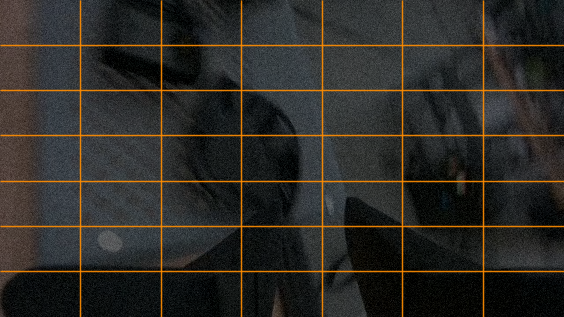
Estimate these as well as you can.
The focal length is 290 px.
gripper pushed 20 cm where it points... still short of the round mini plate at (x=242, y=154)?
No.
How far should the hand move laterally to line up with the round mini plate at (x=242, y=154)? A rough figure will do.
Left 4 cm.
